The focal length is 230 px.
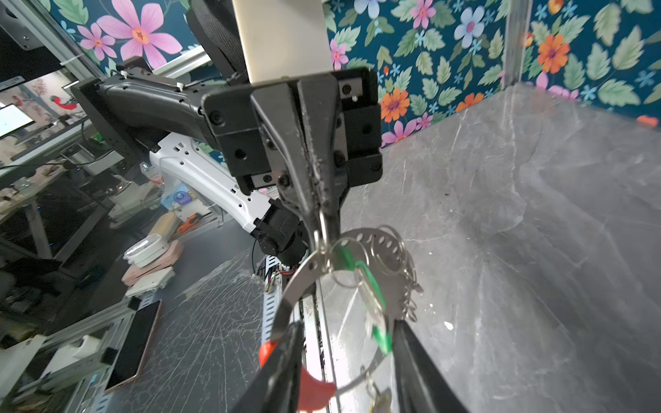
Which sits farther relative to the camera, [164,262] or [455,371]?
[164,262]

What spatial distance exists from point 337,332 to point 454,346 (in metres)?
0.18

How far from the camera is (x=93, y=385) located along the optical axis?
19.56 inches

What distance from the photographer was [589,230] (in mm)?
367

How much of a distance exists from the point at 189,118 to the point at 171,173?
169mm

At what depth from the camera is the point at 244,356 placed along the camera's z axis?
1.383 feet

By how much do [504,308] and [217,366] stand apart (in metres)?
0.50

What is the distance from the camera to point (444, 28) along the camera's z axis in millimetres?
633

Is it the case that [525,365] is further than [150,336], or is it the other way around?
[150,336]

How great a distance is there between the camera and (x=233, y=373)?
1.343ft

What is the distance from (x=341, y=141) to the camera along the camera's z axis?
0.14 m

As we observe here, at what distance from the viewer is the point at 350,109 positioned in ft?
0.48

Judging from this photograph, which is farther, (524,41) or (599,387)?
(524,41)

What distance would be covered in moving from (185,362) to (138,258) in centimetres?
34.4

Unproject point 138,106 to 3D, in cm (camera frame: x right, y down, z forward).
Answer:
(-25.5, -10.5, 28.2)

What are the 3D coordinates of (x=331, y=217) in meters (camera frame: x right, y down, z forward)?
(-0.005, 0.006, 0.081)

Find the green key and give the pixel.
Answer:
(379, 334)

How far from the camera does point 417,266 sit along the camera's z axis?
426mm
